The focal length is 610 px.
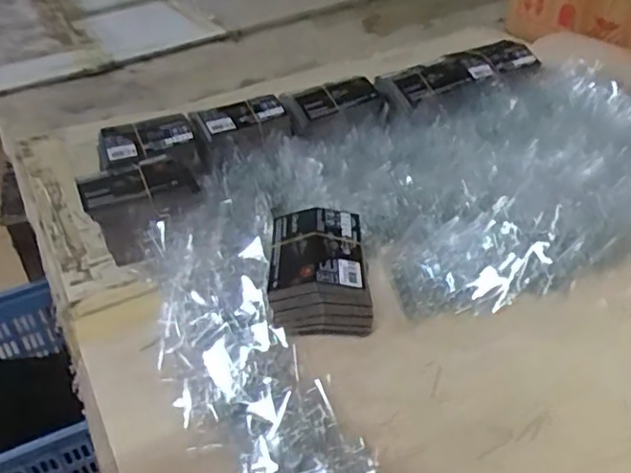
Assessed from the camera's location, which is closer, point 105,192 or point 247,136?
point 105,192

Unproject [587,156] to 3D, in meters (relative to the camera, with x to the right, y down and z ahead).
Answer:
(0.270, -0.080, 0.627)

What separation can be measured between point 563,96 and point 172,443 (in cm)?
56.9

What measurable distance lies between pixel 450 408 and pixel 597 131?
0.37m

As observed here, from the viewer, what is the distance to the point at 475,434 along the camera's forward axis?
1.418ft

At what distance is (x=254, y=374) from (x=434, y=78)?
0.45m

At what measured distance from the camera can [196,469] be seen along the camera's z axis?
0.42 m

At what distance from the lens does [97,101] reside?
971mm

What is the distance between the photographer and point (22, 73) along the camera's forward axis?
1054 millimetres

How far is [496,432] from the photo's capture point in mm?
432

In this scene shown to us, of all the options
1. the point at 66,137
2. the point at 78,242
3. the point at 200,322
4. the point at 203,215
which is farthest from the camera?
the point at 66,137

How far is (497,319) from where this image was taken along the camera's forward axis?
1.709ft

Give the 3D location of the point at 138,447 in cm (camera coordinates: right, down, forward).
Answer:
(-12.8, 15.3, 43.6)

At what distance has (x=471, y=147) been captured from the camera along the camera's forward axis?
0.64 metres

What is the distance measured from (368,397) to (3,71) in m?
0.95

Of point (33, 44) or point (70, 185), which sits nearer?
point (70, 185)

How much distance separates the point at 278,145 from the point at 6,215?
0.73 meters

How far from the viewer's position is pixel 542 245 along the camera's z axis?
1.798 ft

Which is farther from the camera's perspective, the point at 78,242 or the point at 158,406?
the point at 78,242

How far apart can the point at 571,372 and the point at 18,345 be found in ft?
3.77

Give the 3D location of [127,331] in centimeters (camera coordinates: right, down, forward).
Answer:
(-16.4, 8.3, 52.7)

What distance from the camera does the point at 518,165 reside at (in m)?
0.62

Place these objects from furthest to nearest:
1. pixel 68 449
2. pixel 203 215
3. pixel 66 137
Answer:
pixel 68 449, pixel 66 137, pixel 203 215
